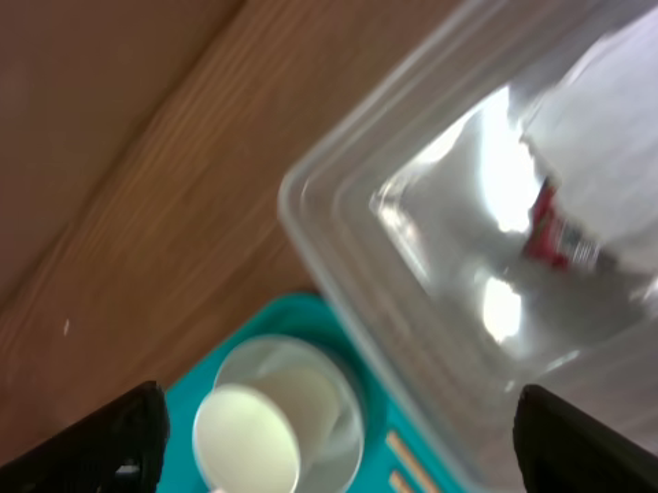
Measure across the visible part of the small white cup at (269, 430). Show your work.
Real span ≈ 8.9 cm
Endpoints: (193, 430), (331, 430)
Span in the image = 331 − 193 = 138 px
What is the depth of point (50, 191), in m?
0.410
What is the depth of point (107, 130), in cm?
39.0
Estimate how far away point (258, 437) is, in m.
0.265
